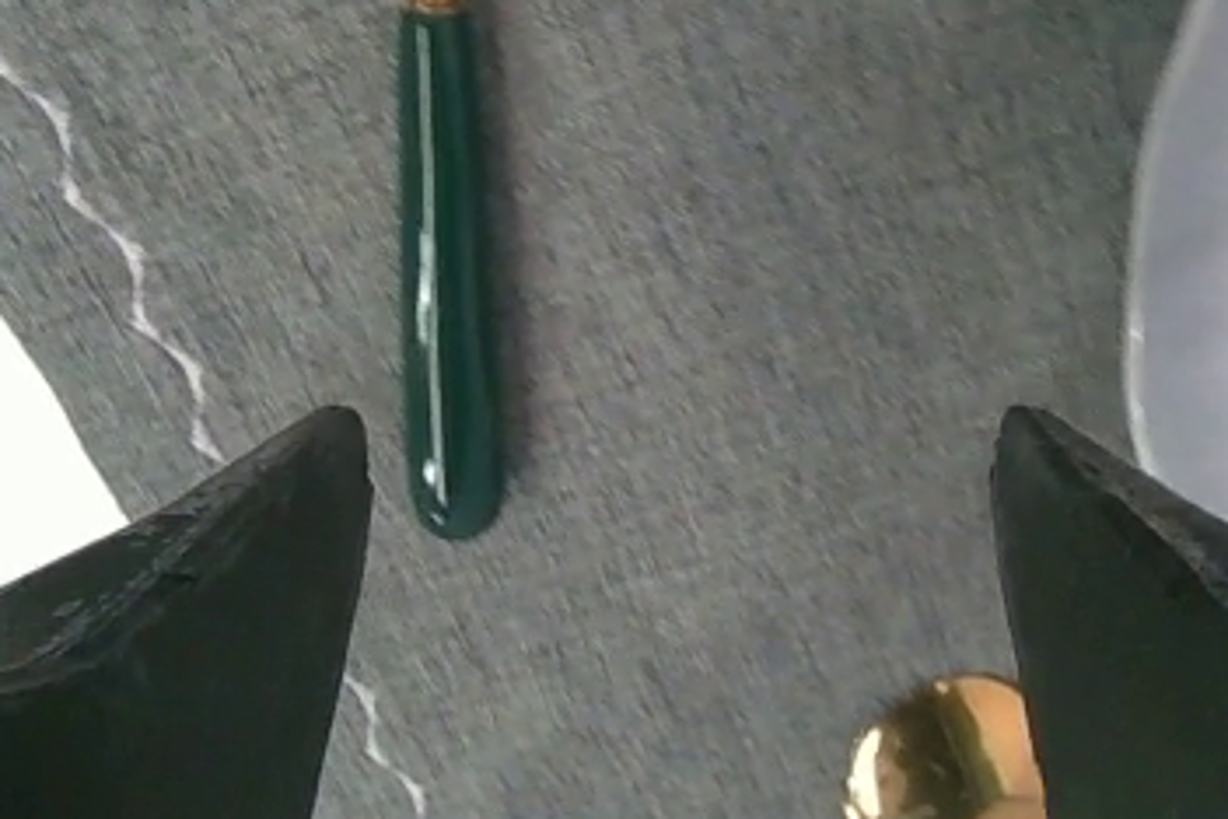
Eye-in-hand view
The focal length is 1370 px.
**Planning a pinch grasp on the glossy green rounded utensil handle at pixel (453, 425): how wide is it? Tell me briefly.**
It measures about 1.3 cm.

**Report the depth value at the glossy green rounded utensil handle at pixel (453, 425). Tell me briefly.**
It's 21.2 cm away.

